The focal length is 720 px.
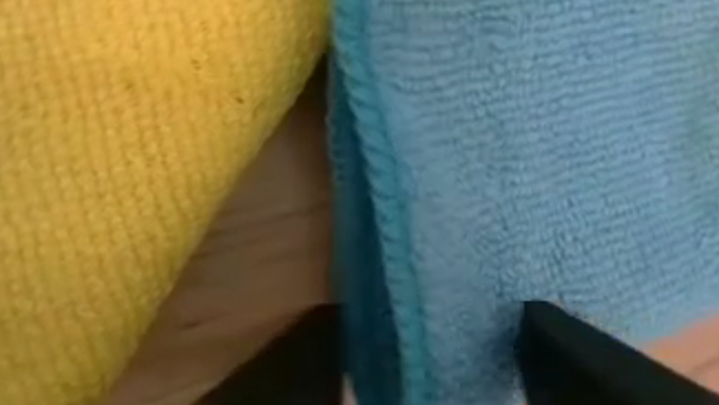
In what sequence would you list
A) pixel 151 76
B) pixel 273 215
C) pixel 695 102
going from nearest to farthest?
pixel 151 76 → pixel 273 215 → pixel 695 102

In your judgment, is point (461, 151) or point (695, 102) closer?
point (461, 151)

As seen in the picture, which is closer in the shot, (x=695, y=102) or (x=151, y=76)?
(x=151, y=76)

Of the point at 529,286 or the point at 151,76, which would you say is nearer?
the point at 151,76

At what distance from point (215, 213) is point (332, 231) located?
0.070 ft

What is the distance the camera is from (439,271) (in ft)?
0.325

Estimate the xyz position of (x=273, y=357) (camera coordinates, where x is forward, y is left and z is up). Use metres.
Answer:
(0.084, 0.010, -0.018)

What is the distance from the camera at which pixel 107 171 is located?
0.079m

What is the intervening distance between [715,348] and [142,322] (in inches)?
4.74

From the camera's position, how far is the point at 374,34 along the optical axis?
0.091 metres

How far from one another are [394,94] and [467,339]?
3.7 centimetres

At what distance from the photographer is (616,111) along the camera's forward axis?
11.6 centimetres

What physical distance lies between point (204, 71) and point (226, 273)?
0.029 meters

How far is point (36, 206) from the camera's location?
7.6 centimetres

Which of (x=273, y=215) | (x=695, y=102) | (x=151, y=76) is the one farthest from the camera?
(x=695, y=102)

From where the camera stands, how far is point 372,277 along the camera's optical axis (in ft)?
0.322

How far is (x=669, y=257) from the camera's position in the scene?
0.125m

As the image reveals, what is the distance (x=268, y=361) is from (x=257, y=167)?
0.093ft

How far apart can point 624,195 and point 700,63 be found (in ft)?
0.095

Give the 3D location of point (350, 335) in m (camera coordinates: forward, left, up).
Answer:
(0.100, 0.001, -0.019)

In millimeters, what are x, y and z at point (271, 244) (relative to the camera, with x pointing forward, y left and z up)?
(100, 12, -6)

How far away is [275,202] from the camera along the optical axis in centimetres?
10.0

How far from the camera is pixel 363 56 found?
9.1 cm
